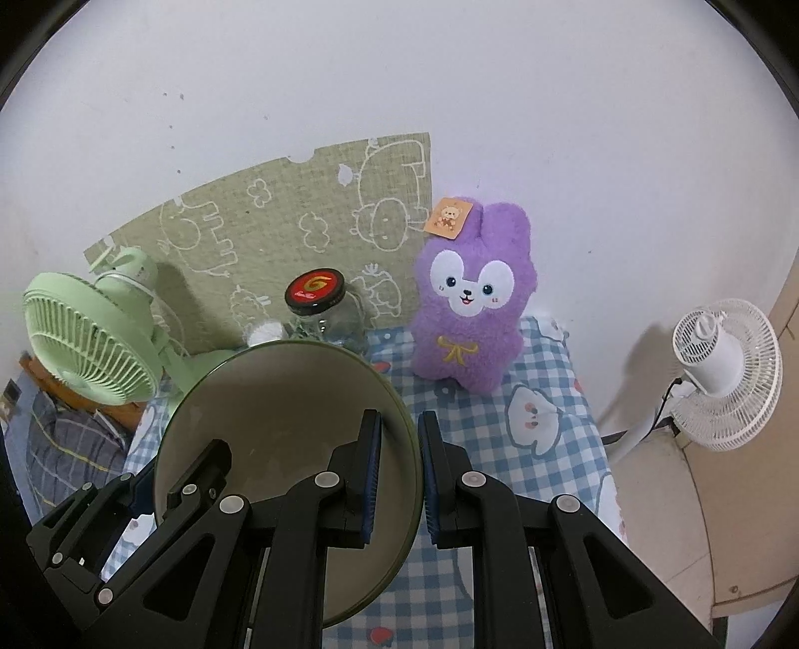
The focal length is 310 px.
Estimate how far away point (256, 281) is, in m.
0.39
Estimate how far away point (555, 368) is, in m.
0.37
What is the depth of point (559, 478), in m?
0.28
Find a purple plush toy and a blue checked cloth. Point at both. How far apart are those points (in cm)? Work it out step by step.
Purple plush toy: pixel (475, 280), depth: about 30.2 cm
Blue checked cloth: pixel (534, 436), depth: about 31.4 cm
Difference in the image plane: about 18.5 cm
Depth difference = 31.4 - 30.2 = 1.2 cm
Straight-line distance = sqrt(difference in the image plane^2 + depth difference^2) = sqrt(18.5^2 + 1.2^2) = 18.5 cm
